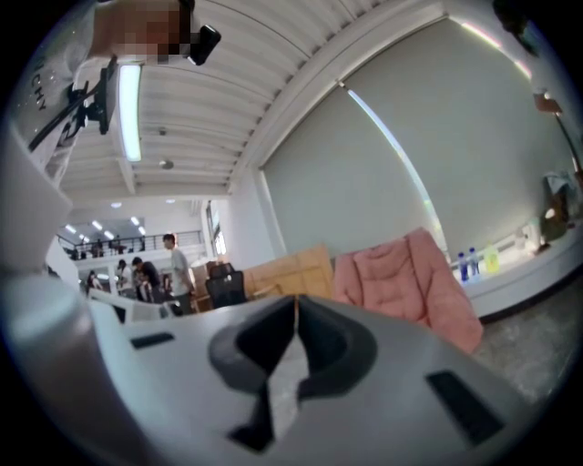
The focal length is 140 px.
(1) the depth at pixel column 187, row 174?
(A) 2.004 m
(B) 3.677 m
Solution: (A)
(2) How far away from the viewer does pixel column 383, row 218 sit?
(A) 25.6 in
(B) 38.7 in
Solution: (B)
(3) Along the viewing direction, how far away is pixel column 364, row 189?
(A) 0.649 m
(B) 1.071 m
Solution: (B)
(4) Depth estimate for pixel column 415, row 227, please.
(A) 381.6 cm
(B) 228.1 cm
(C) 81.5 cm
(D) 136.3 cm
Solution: (C)
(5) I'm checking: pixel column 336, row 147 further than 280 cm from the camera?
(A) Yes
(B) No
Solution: (B)
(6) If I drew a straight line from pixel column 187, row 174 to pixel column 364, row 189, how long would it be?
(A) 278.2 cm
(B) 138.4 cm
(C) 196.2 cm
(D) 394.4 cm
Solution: (A)
